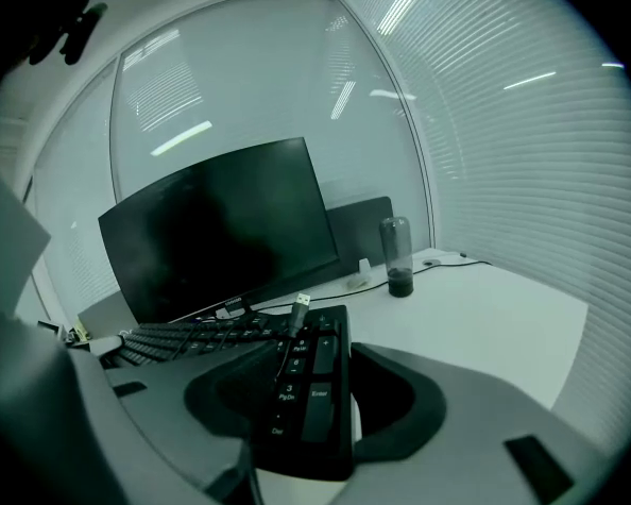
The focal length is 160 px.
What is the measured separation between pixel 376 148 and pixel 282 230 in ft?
1.54

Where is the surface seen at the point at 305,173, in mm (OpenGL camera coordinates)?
(-26, 206, -398)

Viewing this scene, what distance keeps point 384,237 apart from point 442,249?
18.93 inches

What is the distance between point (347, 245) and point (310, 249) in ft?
0.54

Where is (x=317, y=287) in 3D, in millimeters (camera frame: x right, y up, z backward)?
(6, -122, -549)

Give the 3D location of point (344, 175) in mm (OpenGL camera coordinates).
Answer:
(101, 266, -527)

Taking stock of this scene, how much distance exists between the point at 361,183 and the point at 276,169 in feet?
1.02

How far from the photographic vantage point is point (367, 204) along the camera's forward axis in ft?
1.67

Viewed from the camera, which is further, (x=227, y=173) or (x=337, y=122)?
(x=337, y=122)

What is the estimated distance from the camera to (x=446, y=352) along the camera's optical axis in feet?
0.65

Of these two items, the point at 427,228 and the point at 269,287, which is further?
the point at 427,228

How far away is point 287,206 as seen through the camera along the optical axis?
392 mm

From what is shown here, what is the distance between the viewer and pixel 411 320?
0.976 ft

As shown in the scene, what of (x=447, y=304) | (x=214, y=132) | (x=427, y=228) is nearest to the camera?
(x=447, y=304)

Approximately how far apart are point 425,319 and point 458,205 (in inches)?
18.66

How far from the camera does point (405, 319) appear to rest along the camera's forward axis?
307 mm

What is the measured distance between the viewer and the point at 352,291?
46.8 centimetres

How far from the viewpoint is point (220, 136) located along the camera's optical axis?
43.1cm

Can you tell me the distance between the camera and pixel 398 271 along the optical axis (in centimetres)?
36.5

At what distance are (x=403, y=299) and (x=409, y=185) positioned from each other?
0.46 metres

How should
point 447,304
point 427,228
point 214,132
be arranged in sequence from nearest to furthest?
point 447,304 → point 214,132 → point 427,228

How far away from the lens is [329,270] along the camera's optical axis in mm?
549

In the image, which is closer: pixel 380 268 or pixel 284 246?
pixel 284 246
